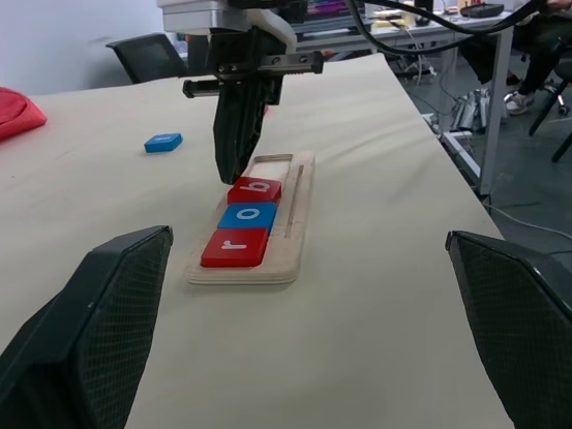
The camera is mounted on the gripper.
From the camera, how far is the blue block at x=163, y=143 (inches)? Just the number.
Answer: 16.7
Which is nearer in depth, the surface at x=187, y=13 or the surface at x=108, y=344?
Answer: surface at x=108, y=344
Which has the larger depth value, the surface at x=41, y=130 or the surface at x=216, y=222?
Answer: surface at x=41, y=130
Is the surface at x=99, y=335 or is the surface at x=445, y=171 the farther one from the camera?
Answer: surface at x=445, y=171
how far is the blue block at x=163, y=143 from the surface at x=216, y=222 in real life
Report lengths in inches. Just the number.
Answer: 8.1
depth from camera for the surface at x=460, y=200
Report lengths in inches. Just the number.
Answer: 10.4
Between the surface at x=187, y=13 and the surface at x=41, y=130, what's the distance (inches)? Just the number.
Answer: 18.4
